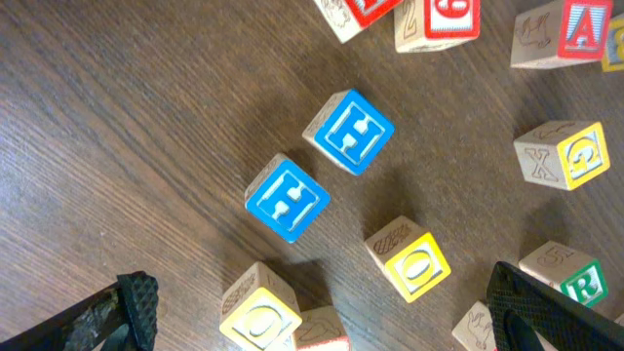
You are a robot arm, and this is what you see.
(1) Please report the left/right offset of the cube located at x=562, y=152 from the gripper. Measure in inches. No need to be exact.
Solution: 6 inches to the right.
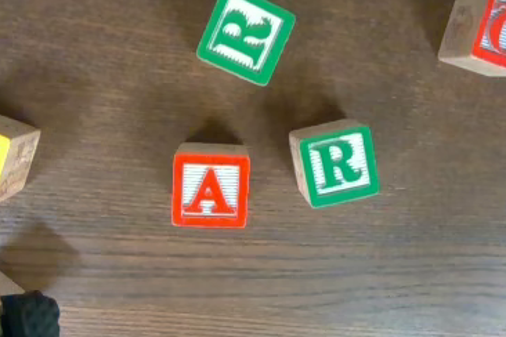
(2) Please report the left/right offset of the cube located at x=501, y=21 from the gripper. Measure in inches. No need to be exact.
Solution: 4 inches to the right.
